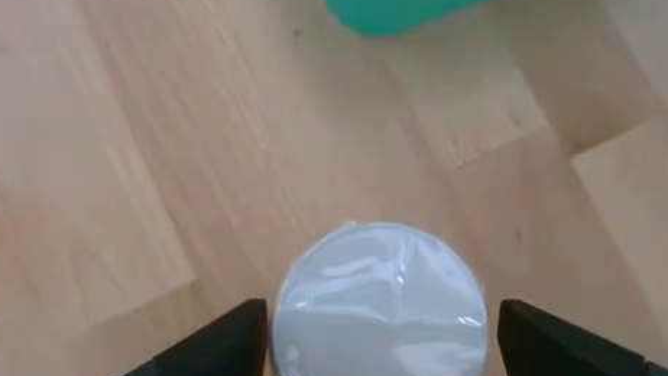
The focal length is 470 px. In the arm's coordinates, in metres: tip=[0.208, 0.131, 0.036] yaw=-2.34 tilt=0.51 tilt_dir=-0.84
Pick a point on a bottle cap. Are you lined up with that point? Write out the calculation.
Bottle cap: at (379, 333)
Going straight down, the gripper lands at: (395, 318)
Error right in the picture: about -0.004 m
Error up in the picture: about -0.003 m
Picture right, in the arm's axes = (cos(yaw), sin(yaw)) = (cos(-2.34), sin(-2.34)) = (-0.696, -0.718)
Picture up, in the arm's axes = (-sin(yaw), cos(yaw)) = (0.718, -0.696)
Move = error right * picture right + error up * picture up = -0.004 * (-0.696, -0.718) + (-0.003) * (0.718, -0.696) = (0.001, 0.005) m
Goal = tip + move = (0.208, 0.131) + (0.001, 0.005) = (0.209, 0.136) m
Length of the move = sqrt(0.001^2 + 0.005^2) = 0.005 m
Lined up (within 0.02 m)? 0.005 < 0.02, so yes
